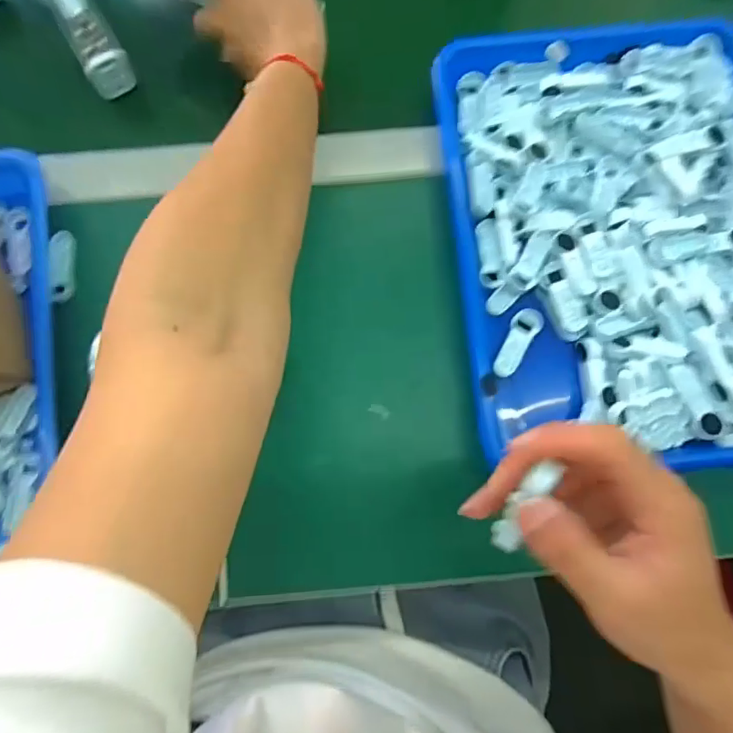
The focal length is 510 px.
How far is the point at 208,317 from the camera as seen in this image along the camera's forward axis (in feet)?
0.652

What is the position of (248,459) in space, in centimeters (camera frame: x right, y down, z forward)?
(-4.5, 3.5, 19.8)

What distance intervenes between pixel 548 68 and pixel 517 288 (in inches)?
7.00

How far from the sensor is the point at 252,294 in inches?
8.59

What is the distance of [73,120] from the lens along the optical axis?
0.564m

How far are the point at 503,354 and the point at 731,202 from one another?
0.632 feet

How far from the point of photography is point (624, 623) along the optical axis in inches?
8.53

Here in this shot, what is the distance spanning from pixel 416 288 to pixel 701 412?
21.3 centimetres

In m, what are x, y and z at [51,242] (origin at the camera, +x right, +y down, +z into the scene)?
(-0.223, -0.088, 0.353)

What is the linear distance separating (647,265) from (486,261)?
109 mm

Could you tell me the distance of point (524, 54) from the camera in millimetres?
391

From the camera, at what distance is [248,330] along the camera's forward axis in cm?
21.0

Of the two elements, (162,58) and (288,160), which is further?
(162,58)

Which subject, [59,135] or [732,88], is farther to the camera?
[59,135]

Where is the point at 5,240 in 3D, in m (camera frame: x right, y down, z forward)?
(-0.262, -0.092, 0.361)

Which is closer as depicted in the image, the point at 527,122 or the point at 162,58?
the point at 527,122

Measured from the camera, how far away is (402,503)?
1.309ft

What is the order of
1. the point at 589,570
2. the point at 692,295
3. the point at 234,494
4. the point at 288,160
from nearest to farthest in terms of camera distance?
the point at 234,494 → the point at 589,570 → the point at 288,160 → the point at 692,295

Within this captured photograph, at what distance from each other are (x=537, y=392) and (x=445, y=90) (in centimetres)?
23.2

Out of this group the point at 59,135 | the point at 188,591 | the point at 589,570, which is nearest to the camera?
the point at 188,591

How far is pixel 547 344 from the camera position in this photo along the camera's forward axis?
37.5cm

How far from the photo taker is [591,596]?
8.46 inches

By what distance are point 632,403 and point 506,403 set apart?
0.078m
